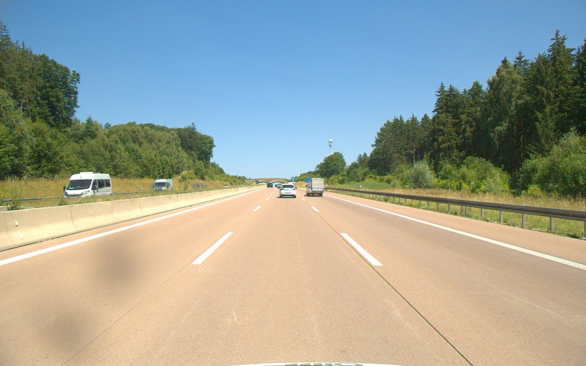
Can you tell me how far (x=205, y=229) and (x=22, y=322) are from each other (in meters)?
10.6

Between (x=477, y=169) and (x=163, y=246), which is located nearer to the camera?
(x=163, y=246)

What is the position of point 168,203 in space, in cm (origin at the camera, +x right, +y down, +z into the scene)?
(-710, 121, 2692)

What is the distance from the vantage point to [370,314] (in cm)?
578

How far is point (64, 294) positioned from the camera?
6756 millimetres

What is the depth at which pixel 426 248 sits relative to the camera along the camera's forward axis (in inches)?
464

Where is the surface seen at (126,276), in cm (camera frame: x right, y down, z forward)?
(-280, 150, 804)

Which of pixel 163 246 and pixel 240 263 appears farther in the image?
pixel 163 246

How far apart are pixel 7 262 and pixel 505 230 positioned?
14322 millimetres

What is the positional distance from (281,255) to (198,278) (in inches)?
108

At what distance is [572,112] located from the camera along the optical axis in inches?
3074

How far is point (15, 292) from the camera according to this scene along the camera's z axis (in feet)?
22.7

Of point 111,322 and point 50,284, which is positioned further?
point 50,284

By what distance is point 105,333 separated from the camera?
5019 mm

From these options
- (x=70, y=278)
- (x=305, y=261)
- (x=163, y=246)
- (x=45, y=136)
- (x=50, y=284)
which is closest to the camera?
(x=50, y=284)

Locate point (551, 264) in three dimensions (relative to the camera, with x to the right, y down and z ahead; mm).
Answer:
(4885, 1557, 9474)

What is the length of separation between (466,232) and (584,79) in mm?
75858

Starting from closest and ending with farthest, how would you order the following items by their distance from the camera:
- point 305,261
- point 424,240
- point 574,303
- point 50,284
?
point 574,303, point 50,284, point 305,261, point 424,240

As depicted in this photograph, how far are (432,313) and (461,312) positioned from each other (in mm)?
335

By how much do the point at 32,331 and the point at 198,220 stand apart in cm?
1493

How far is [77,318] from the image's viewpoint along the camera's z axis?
555cm

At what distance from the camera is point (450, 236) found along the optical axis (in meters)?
14.5

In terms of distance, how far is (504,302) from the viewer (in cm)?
640
